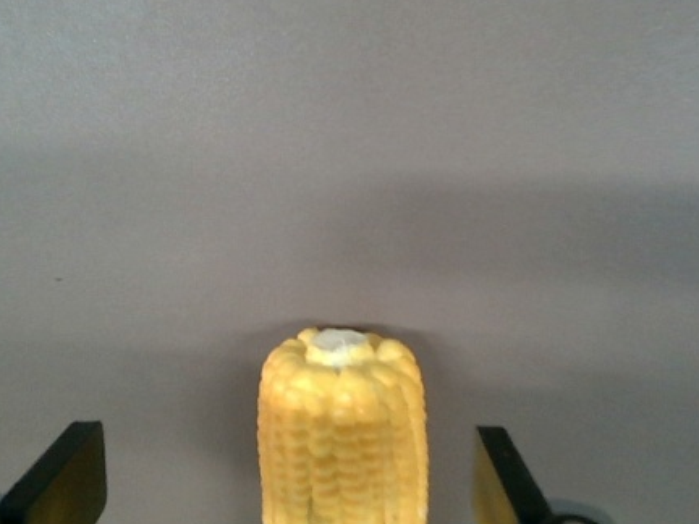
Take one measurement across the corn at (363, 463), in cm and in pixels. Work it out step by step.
True size ≈ 4.9 cm
Opposite edges: (261, 463), (427, 463)
Size in pixels = 427 − 261 = 166 px
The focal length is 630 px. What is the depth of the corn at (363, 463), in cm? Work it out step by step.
Distance from the camera = focal length × true size ÷ size in pixels = 630 × 4.9 ÷ 166 = 18.6 cm
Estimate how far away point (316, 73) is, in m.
0.200
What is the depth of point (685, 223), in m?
0.198
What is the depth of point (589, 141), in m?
0.197
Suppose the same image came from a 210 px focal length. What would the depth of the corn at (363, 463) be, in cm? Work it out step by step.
Distance from the camera = focal length × true size ÷ size in pixels = 210 × 4.9 ÷ 166 = 6.2 cm
